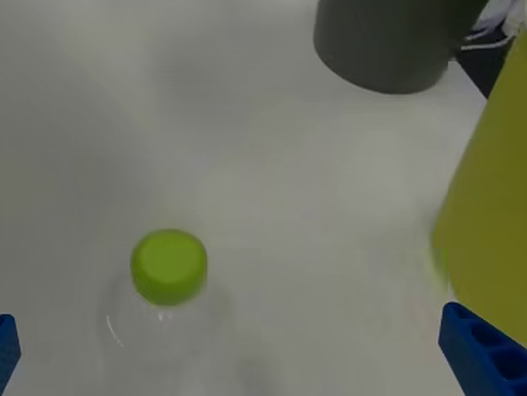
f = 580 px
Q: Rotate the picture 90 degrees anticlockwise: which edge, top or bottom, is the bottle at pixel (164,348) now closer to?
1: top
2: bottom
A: 2
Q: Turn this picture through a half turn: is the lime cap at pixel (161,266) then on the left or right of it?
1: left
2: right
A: 2
